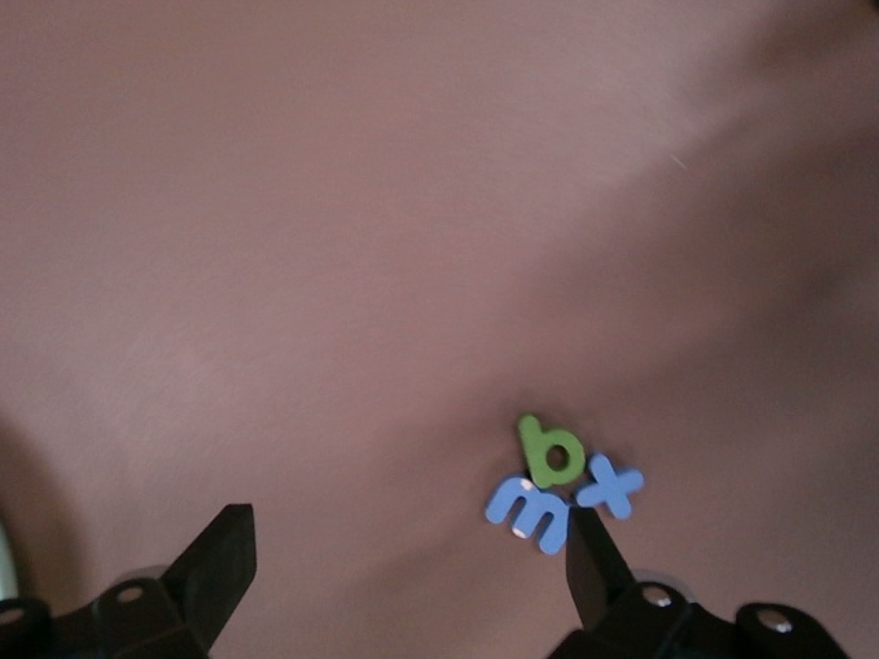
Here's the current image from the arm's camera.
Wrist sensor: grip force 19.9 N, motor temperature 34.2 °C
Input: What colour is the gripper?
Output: Black
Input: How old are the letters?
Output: Can't tell from the photo
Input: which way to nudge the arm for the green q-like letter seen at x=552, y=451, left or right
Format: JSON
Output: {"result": "right"}
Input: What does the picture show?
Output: A black two-fingered gripper over a plain pinkish-brown surface, with a green letter b, a blue m and a blue x-shaped piece close together by its right finger.
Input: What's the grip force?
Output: The grip force is 19.9 N.
